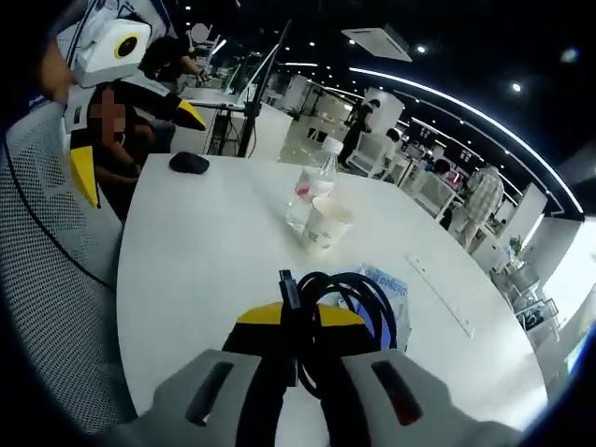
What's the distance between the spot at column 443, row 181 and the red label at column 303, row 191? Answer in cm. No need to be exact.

about 235 cm

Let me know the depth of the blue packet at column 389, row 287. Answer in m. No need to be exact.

about 0.31 m

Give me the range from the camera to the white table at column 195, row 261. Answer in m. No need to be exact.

about 0.24 m

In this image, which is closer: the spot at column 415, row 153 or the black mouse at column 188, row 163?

the black mouse at column 188, row 163

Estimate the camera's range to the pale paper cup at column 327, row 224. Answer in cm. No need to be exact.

about 29 cm

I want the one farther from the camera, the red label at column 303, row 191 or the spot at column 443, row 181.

the spot at column 443, row 181

